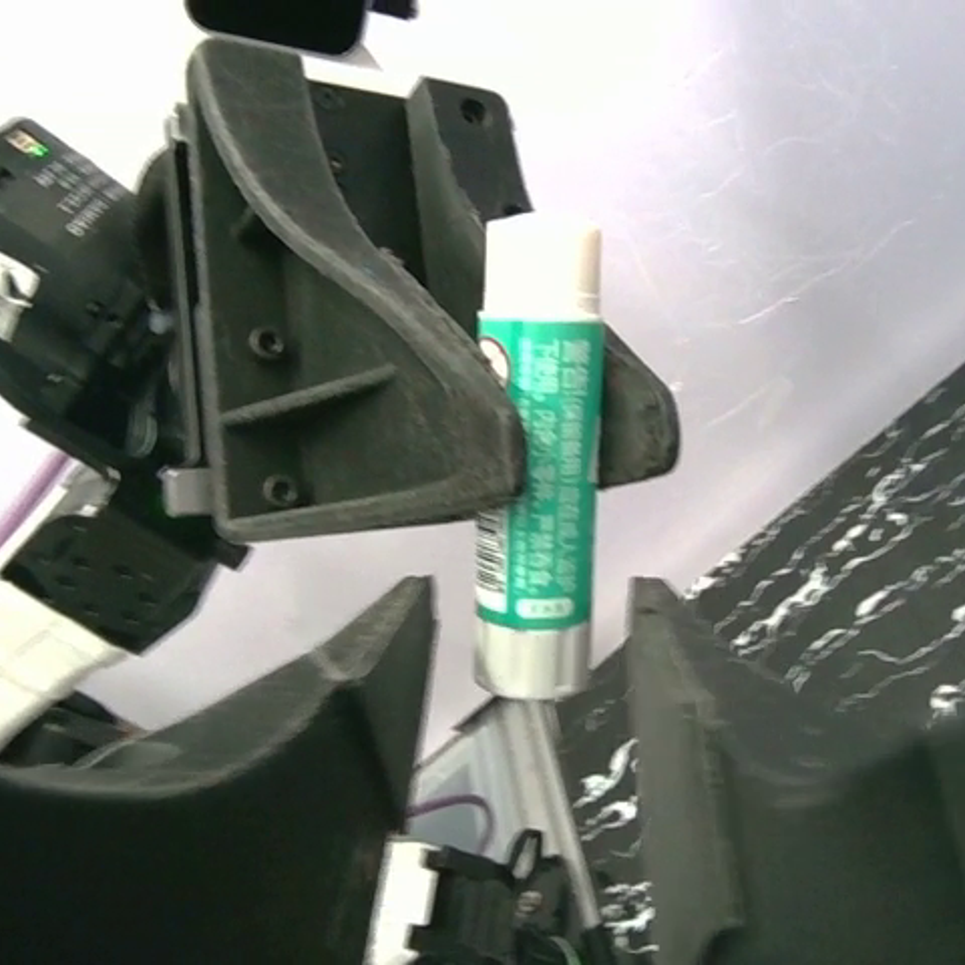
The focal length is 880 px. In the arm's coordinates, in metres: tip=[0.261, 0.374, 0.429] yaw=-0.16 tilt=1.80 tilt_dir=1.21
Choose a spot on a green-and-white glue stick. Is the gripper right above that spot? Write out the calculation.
Green-and-white glue stick: at (537, 322)
Where the gripper would land: (526, 594)
Gap right in the image: about 0.033 m
Gap up in the image: about 0.004 m
Image right, in the arm's axes = (cos(yaw), sin(yaw)) = (cos(-0.16), sin(-0.16)) = (0.987, -0.159)
Image up, in the arm's axes = (-sin(yaw), cos(yaw)) = (0.159, 0.987)
Move = gap right * image right + gap up * image up = 0.033 * (0.987, -0.159) + 0.004 * (0.159, 0.987) = (0.033, -0.001) m
Goal = tip + move = (0.261, 0.374) + (0.033, -0.001) = (0.294, 0.373) m
Length of the move = sqrt(0.033^2 + (-0.001)^2) = 0.033 m
Lined up (within 0.02 m)? 0.033 >= 0.02, so no
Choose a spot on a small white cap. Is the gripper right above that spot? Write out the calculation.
Small white cap: at (543, 250)
Where the gripper would land: (526, 594)
Gap right in the image: about 0.039 m
Gap up in the image: about 0.009 m
Image right, in the arm's axes = (cos(yaw), sin(yaw)) = (cos(-0.16), sin(-0.16)) = (0.987, -0.159)
Image up, in the arm's axes = (-sin(yaw), cos(yaw)) = (0.159, 0.987)
Move = gap right * image right + gap up * image up = 0.039 * (0.987, -0.159) + 0.009 * (0.159, 0.987) = (0.040, 0.003) m
Goal = tip + move = (0.261, 0.374) + (0.040, 0.003) = (0.301, 0.377) m
Length of the move = sqrt(0.040^2 + 0.003^2) = 0.040 m
Lined up (within 0.02 m)? 0.040 >= 0.02, so no
